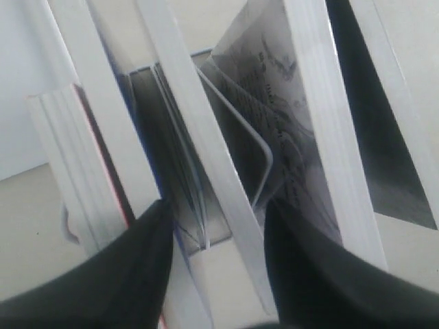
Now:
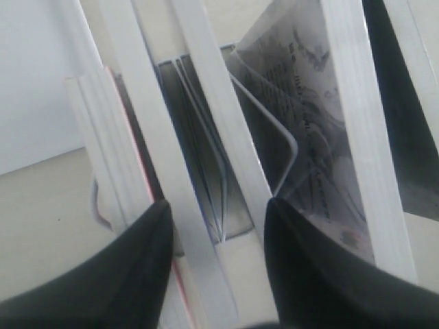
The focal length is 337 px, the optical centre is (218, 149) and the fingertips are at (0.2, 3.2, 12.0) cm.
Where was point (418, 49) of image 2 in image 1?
[388, 53]
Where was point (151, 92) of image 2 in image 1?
[115, 102]
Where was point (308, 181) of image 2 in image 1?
[284, 189]
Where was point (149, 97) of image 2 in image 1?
[112, 107]
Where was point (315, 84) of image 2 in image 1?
[284, 93]
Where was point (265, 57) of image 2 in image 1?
[238, 64]
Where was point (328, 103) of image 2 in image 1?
[298, 112]
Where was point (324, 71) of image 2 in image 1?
[292, 81]
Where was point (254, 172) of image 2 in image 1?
[230, 179]
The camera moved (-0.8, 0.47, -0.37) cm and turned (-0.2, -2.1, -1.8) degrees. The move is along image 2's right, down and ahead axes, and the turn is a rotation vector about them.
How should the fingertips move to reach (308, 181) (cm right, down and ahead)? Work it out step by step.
Same point in image 1: (284, 189)
Lens distortion: small
Without the rotation = (284, 189) rotated by (0.2, 2.1, 1.8) degrees = (296, 190)
Shift in x = 296 - 308 = -12 px
Pixels from centre = 296 - 218 = 78 px
Depth = (focal length * move right - pixels from centre * move ahead) / shift = (337 * (-0.8) - 78 * (-0.37)) / (-12) = (-269.6 - (-28.86)) / (-12) = -240.74 / (-12) = 20.1 cm
Right of the camera = (x - centre x) * depth / focal length = (308 - 218) * 20.1 / 337 = 5.4 cm
Down from the camera = (y - centre y) * depth / focal length = (181 - 149) * 20.1 / 337 = 1.9 cm
Offset = (right, down, depth) - fingertips = (5.4, 1.9, 20.1) - (0.2, 3.2, 12.0) = (5.2, -1.3, 8.1) cm
Would the fingertips close on that exact spot? no
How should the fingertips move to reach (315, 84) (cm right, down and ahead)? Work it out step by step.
Same point in image 1: (284, 93)
Lens distortion: small
Without the rotation = (284, 93) rotated by (0.2, 2.1, 1.8) degrees = (299, 94)
Shift in x = 299 - 315 = -16 px
Pixels from centre = 299 - 218 = 81 px
Depth = (focal length * move right - pixels from centre * move ahead) / shift = (337 * (-0.8) - 81 * (-0.37)) / (-16) = (-269.6 - (-29.97)) / (-16) = -239.63 / (-16) = 15.0 cm
Right of the camera = (x - centre x) * depth / focal length = (315 - 218) * 15.0 / 337 = 4.3 cm
Down from the camera = (y - centre y) * depth / focal length = (84 - 149) * 15.0 / 337 = -2.9 cm
Offset = (right, down, depth) - fingertips = (4.3, -2.9, 15.0) - (0.2, 3.2, 12.0) = (4.1, -6.1, 3.0) cm
Would the fingertips close on that exact spot? no
